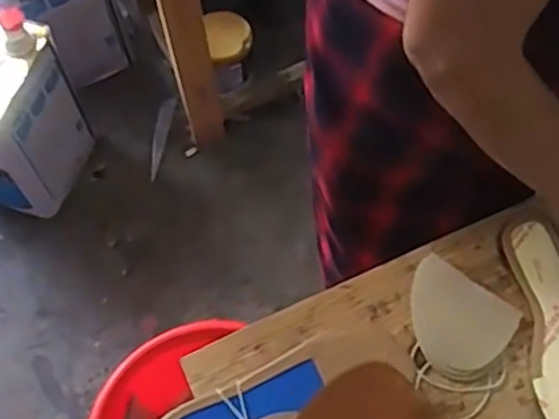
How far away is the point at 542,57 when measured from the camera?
0.526 metres

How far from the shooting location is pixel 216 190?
1.672m

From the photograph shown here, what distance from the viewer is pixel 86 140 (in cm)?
167.2

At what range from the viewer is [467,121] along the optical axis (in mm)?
540

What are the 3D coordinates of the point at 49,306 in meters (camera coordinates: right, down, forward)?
(-0.479, 0.204, 1.549)

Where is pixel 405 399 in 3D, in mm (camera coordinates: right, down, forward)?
(96, 145, 550)

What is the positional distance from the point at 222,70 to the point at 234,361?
100.1 cm

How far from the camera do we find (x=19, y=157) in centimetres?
143.0

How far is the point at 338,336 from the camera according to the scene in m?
0.640

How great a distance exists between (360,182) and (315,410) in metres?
0.299

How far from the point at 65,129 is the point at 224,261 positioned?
43.2cm

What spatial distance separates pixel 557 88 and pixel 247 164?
1.155m

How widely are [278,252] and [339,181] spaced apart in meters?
0.793

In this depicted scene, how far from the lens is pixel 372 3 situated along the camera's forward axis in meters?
0.618

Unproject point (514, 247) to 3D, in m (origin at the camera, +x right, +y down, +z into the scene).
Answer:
(0.247, 0.040, 0.761)

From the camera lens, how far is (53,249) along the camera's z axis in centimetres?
161.2

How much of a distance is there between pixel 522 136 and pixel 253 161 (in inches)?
45.90

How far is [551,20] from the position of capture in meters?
0.482
